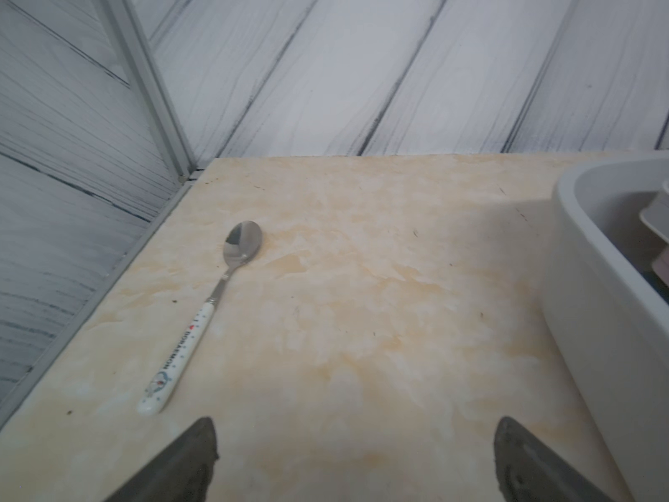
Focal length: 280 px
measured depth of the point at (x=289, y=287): 0.24 m
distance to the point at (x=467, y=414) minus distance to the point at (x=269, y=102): -0.25 m
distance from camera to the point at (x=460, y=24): 0.35 m
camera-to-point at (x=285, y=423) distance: 0.16 m
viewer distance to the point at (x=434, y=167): 0.39 m
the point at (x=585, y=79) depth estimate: 0.37 m
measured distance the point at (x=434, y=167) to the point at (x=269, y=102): 0.25 m
